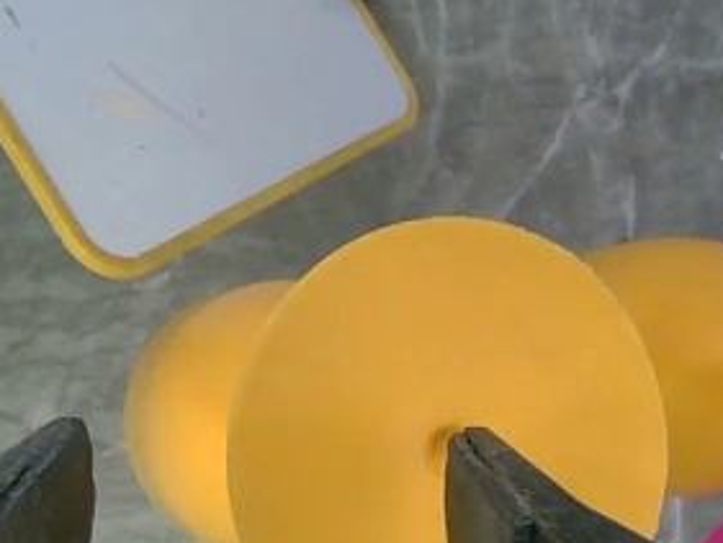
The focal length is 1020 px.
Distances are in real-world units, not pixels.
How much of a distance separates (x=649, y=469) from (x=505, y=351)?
0.03 meters

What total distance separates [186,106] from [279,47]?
2.61 inches

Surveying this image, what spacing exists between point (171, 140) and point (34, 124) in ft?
0.17

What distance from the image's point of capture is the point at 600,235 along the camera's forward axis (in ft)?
1.71

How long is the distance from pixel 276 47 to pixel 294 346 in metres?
0.28

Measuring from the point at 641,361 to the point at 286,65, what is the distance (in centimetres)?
27.6

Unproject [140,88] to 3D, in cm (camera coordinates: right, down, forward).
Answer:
(-7.8, -6.4, 35.5)

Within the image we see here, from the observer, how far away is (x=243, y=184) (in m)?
0.37

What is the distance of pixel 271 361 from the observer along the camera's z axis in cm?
15.3

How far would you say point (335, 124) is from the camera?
42.5 centimetres

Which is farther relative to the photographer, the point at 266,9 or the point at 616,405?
the point at 266,9

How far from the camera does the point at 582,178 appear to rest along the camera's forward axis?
521mm

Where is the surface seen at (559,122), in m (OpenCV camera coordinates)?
(0.099, -0.075, 0.521)

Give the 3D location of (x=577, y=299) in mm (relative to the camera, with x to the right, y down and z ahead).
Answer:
(36, 5, 171)

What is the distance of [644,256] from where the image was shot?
0.984ft

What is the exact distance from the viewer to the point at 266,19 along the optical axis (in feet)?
1.38

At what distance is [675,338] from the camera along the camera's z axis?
0.27 metres

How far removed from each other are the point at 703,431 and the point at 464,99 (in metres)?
0.27

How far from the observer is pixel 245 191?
0.37m
